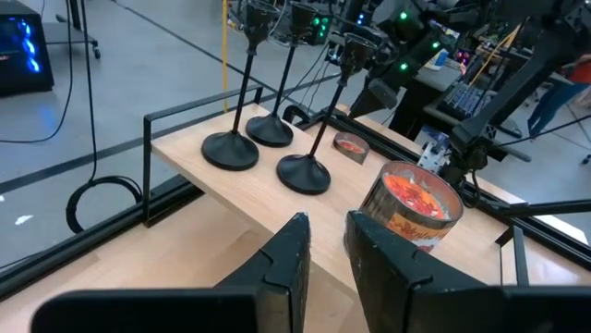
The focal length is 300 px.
Operator: If the gripper were to line up with the matte-black disc-based candle stick holder at (x=228, y=151), would it shift left or right?
Robot: Easy: left.
Operator: If the end effector travels 40 cm straight along where it's pointed, does it stop short of the matte-black disc-based candle stick holder at (x=228, y=151)? Write 1 for yes and 0 for no.
Robot: 0
